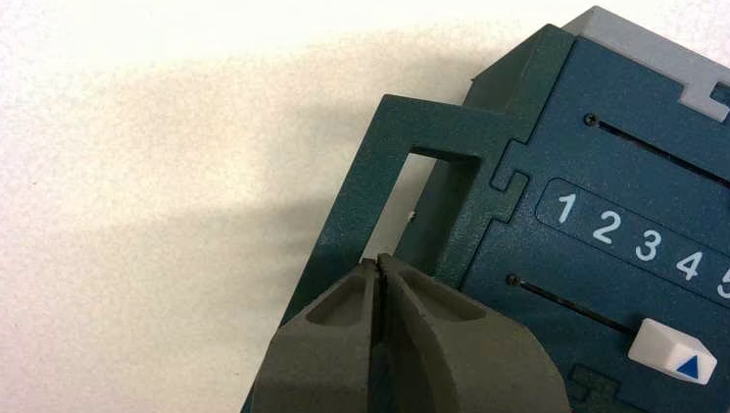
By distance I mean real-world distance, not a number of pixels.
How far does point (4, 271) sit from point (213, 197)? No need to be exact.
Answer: roughly 12 centimetres
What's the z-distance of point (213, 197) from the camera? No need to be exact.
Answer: roughly 22 centimetres
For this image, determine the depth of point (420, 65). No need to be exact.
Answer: roughly 22 centimetres
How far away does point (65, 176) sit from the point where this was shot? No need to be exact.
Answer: roughly 21 centimetres
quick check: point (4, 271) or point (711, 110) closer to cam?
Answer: point (711, 110)
